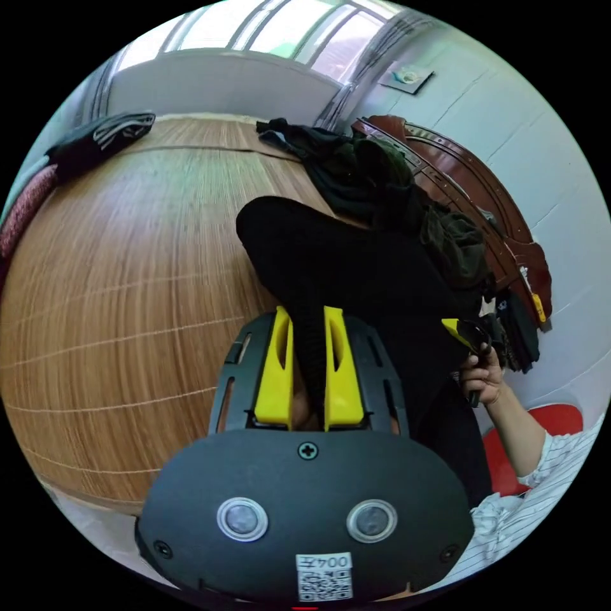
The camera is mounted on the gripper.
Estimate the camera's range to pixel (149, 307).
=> ~18.2 cm.
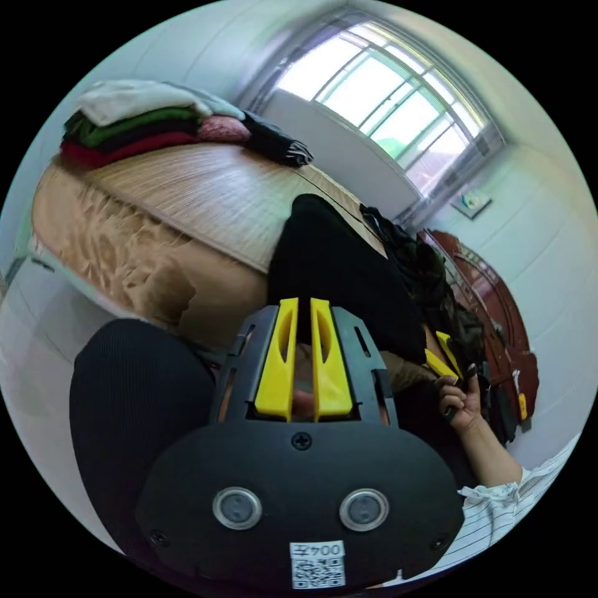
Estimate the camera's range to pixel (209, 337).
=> ~32.1 cm.
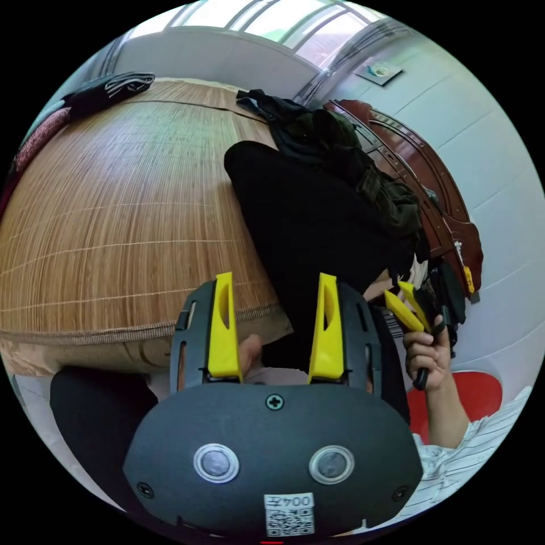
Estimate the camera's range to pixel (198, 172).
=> ~28.4 cm.
